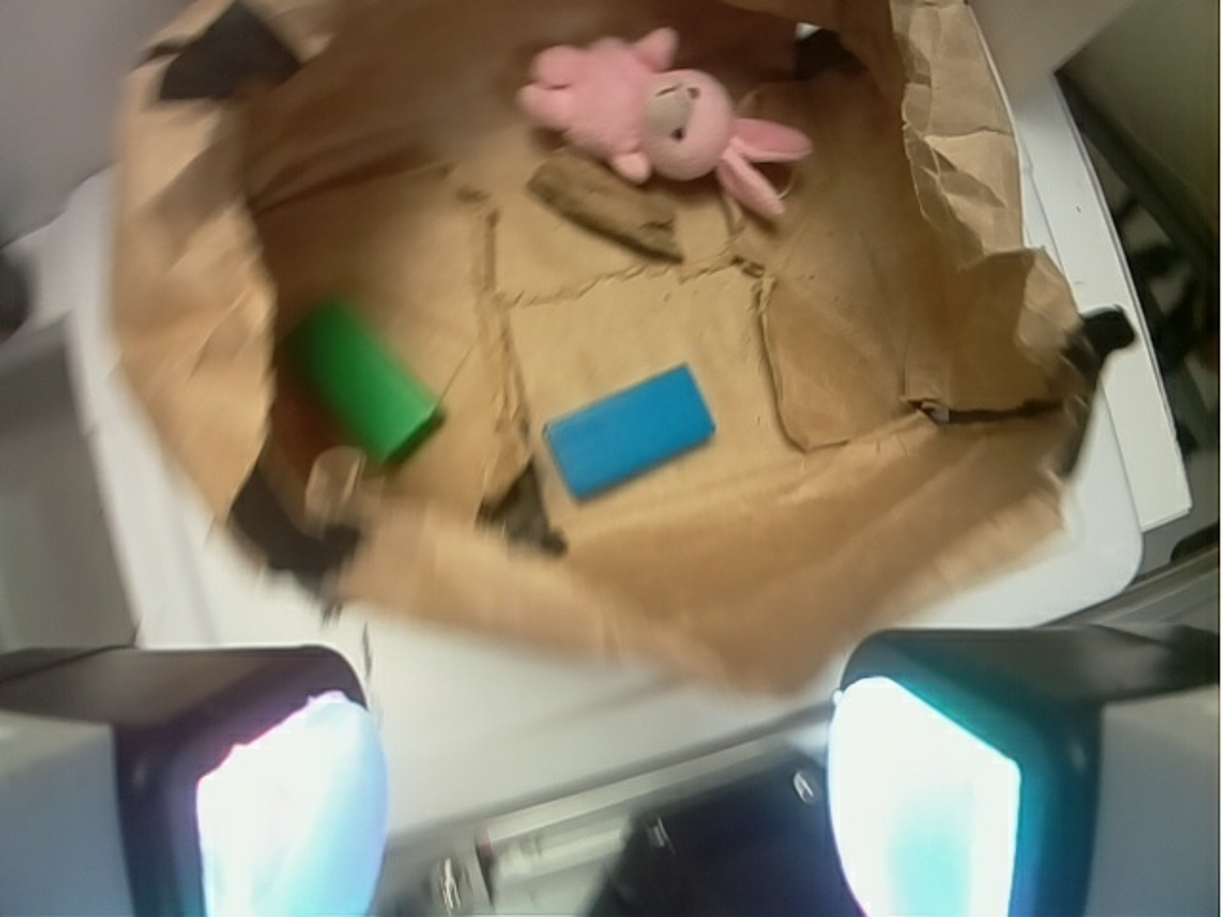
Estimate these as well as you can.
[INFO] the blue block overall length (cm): 6.2
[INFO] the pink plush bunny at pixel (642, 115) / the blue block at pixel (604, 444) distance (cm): 12.2
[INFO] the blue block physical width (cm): 3.2
